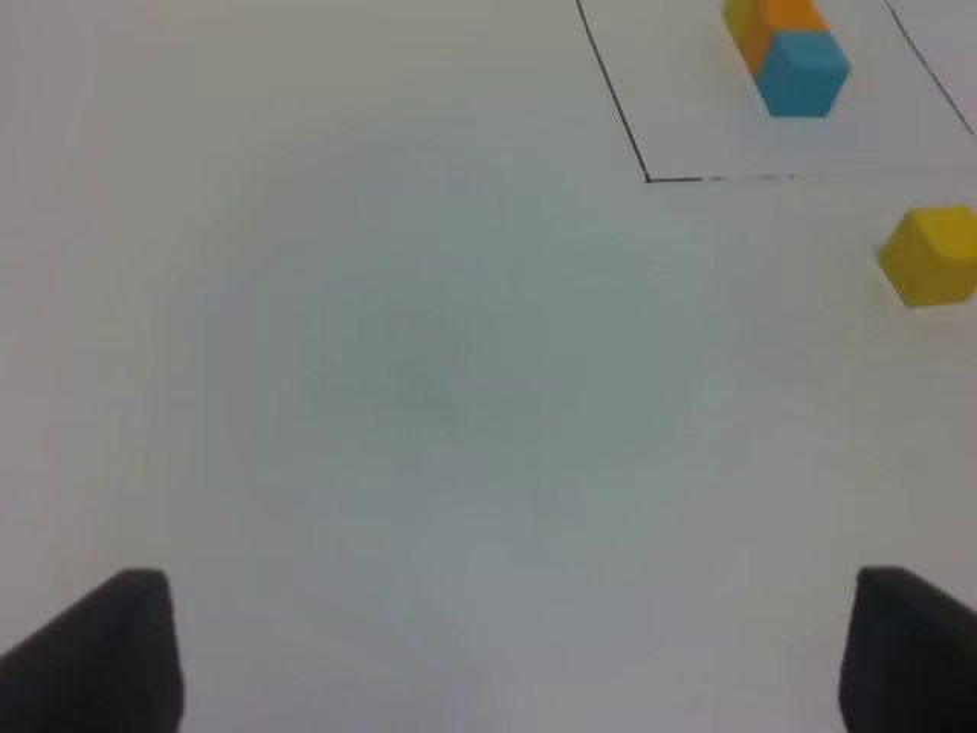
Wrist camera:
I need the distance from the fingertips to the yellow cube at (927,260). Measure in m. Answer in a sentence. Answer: The yellow cube at (927,260) lies roughly 0.435 m from the fingertips.
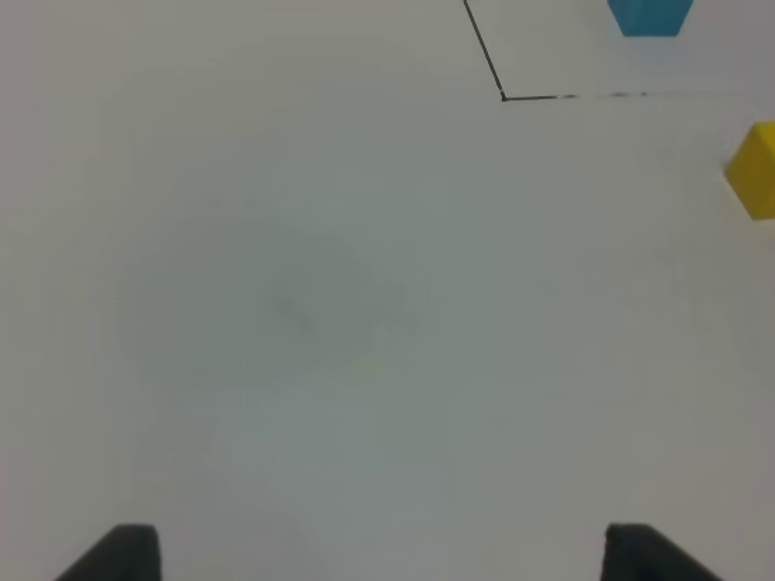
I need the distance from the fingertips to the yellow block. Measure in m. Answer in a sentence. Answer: The yellow block lies roughly 0.427 m from the fingertips.
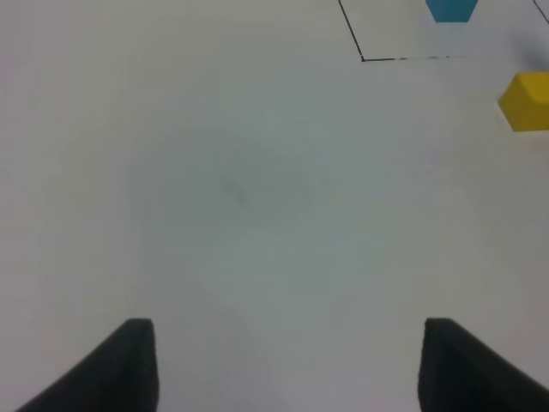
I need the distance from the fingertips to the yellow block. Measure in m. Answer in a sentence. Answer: The yellow block lies roughly 0.424 m from the fingertips.
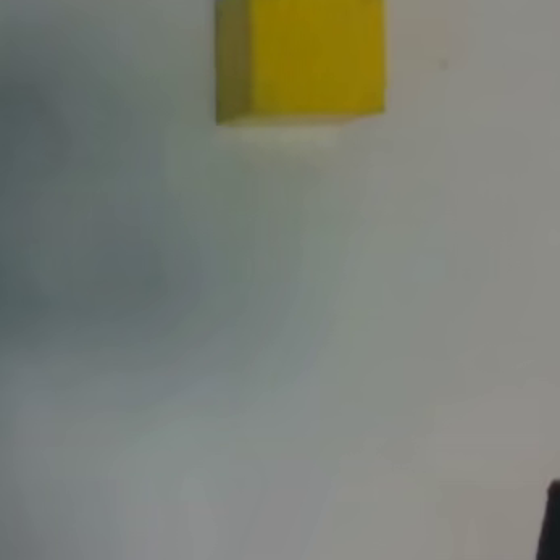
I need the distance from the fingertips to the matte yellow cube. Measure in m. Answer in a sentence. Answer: The matte yellow cube lies roughly 0.188 m from the fingertips.
